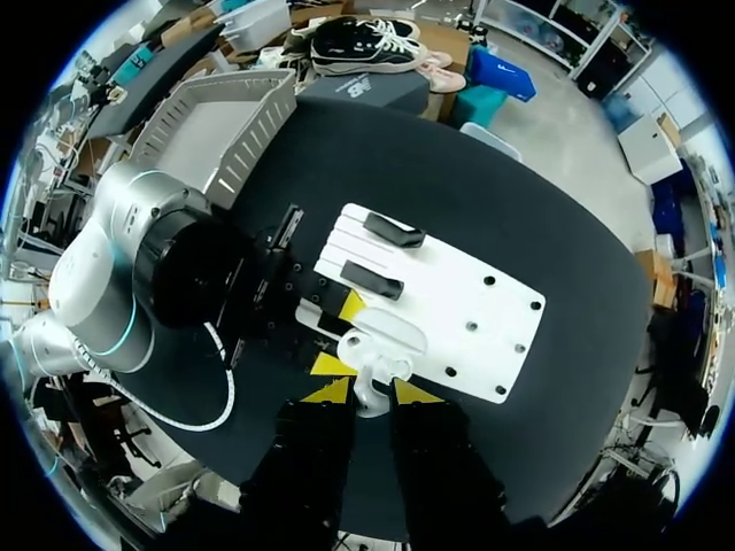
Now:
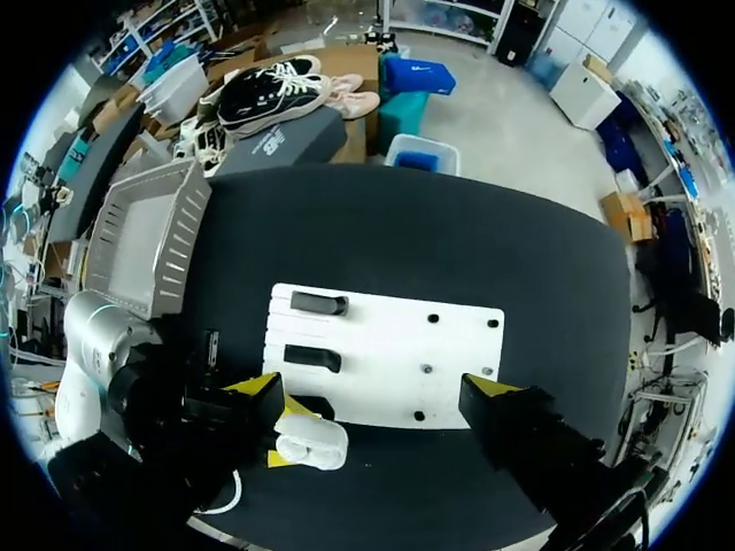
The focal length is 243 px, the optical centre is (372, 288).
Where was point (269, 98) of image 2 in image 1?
[366, 46]
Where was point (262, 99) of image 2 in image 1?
[359, 45]
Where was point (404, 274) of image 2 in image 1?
[472, 233]
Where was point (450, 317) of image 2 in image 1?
[503, 285]
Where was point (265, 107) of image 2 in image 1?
[361, 53]
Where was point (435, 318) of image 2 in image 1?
[491, 281]
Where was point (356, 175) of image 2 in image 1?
[447, 134]
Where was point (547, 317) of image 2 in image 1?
[577, 320]
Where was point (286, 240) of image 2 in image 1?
[368, 168]
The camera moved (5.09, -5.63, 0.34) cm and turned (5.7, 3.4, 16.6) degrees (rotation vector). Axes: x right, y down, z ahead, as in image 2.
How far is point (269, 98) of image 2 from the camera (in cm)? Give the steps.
In image 1: (366, 46)
Lens distortion: too large to triangulate
Depth by eye ≈ 39.9 cm
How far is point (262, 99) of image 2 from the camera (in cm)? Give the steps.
In image 1: (359, 45)
Lens distortion: too large to triangulate
Depth by eye ≈ 39.4 cm
